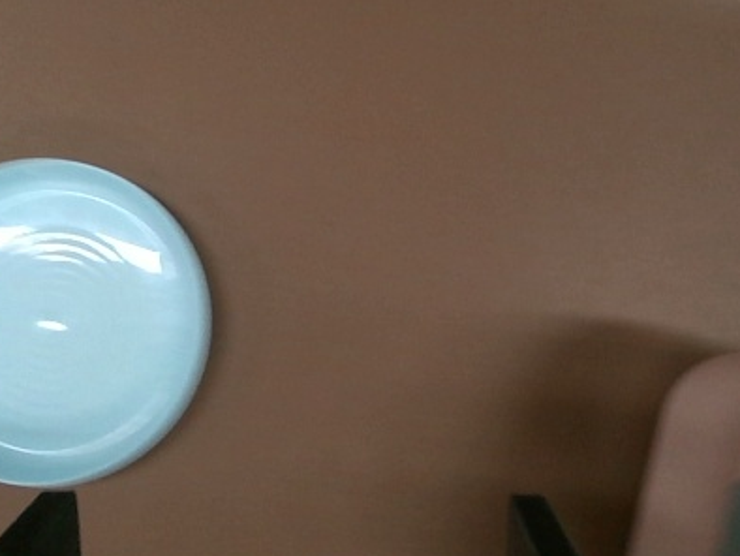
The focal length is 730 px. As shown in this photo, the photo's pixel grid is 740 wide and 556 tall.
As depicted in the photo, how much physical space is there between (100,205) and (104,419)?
0.12 metres

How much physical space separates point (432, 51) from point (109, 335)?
0.26 metres

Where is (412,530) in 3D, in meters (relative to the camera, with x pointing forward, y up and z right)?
(0.437, -0.150, 0.025)

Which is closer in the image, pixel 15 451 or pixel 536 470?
pixel 15 451

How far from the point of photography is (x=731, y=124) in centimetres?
46.9

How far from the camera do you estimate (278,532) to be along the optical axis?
1.410 ft

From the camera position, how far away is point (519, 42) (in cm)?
45.9

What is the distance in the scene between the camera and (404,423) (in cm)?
44.0

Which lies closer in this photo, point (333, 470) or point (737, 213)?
point (333, 470)

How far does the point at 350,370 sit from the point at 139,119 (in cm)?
19.9

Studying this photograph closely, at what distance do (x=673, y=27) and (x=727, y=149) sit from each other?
8.6cm

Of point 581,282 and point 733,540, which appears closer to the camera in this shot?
point 733,540

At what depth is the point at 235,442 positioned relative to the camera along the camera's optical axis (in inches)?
16.94

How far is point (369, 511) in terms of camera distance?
0.43 meters

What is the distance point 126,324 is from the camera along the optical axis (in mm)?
421

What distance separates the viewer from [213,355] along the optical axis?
1.416 ft

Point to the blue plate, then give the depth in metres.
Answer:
(42, 324), 0.417 metres

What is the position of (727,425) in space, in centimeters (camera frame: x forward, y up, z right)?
(35.6, -7.0, 17.1)
